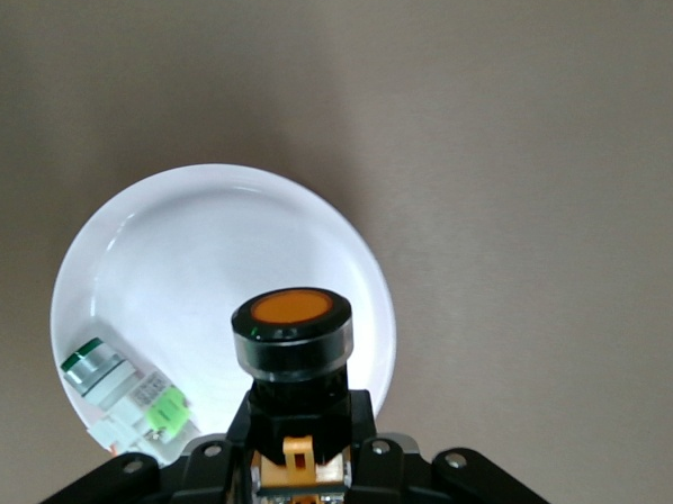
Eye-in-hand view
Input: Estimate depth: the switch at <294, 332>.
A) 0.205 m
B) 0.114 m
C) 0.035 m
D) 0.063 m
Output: B
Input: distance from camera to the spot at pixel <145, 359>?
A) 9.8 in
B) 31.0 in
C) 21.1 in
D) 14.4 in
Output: A
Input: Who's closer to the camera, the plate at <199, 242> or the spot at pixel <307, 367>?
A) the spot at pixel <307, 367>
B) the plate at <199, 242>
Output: A
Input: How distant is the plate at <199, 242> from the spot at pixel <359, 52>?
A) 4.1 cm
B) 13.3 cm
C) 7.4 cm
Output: B
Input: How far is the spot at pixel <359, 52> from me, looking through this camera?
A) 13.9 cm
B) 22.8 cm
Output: B
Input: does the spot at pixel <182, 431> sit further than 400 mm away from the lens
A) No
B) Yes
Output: A
